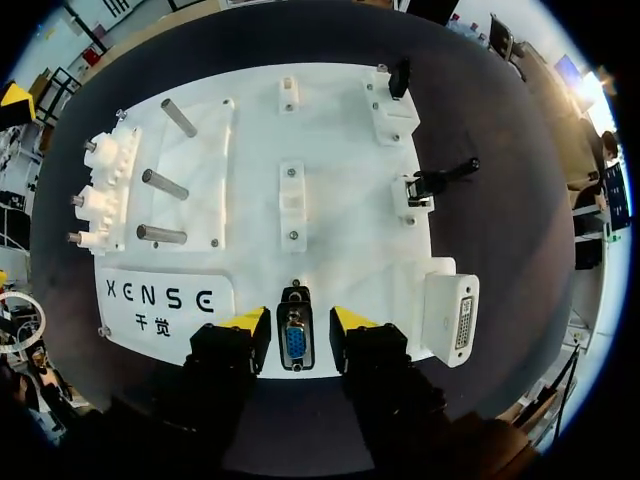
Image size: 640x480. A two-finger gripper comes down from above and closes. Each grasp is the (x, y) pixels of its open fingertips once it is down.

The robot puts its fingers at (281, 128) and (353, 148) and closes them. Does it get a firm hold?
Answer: No

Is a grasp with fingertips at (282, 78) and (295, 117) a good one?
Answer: Yes

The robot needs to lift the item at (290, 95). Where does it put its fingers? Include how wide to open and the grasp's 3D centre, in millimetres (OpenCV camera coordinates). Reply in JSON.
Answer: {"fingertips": [[267, 96], [312, 95]], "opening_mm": 35, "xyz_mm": [-14, -107, 139]}

